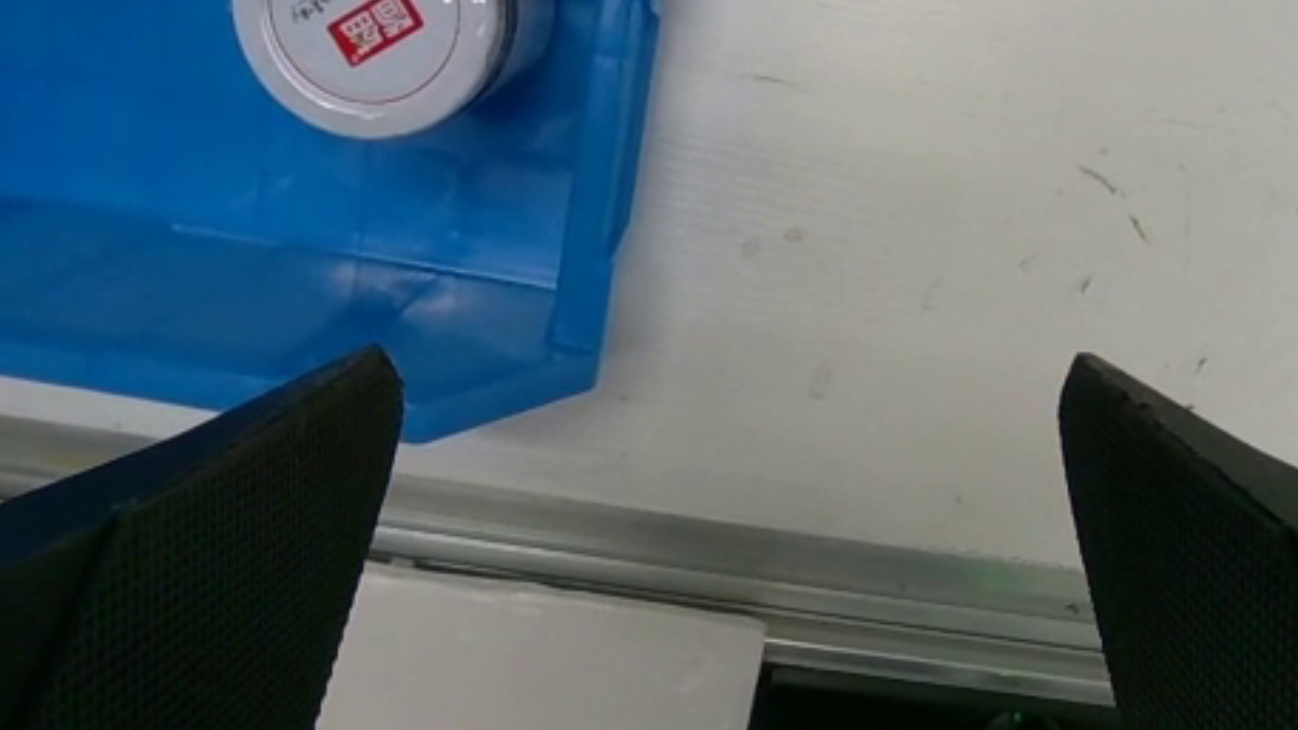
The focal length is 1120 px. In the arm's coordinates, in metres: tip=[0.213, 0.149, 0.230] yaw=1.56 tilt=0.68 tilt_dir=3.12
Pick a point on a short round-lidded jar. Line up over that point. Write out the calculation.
Short round-lidded jar: at (384, 4)
Going straight down, the gripper lands at: (749, 169)
Offset right in the image ≈ -0.084 m
Offset up in the image ≈ 0.050 m
Image right, in the arm's axes = (cos(yaw), sin(yaw)) = (cos(1.56), sin(1.56)) = (0.011, 1.000)
Image up, in the arm's axes = (-sin(yaw), cos(yaw)) = (-1.000, 0.011)
Move = offset right × image right + offset up × image up = -0.084 × (0.011, 1.000) + 0.050 × (-1.000, 0.011) = (-0.051, -0.083) m
New position = tip + move = (0.213, 0.149) + (-0.051, -0.083) = (0.162, 0.066) m
Distance to move = √((-0.051)² + (-0.083)²) = 0.097 m
Lined up to begin with (within 0.02 m)? 0.097 ≥ 0.02, so no
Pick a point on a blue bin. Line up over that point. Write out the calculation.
Blue bin: at (100, 211)
Going straight down, the gripper lands at: (749, 169)
Offset right in the image ≈ -0.213 m
Offset up in the image ≈ -0.015 m
Image right, in the arm's axes = (cos(yaw), sin(yaw)) = (cos(1.56), sin(1.56)) = (0.011, 1.000)
Image up, in the arm's axes = (-sin(yaw), cos(yaw)) = (-1.000, 0.011)
Move = offset right × image right + offset up × image up = -0.213 × (0.011, 1.000) + (-0.015) × (-1.000, 0.011) = (0.013, -0.213) m
New position = tip + move = (0.213, 0.149) + (0.013, -0.213) = (0.226, -0.064) m
Distance to move = √(0.013² + (-0.213)²) = 0.213 m
Lined up to begin with (within 0.02 m)? 0.213 ≥ 0.02, so no
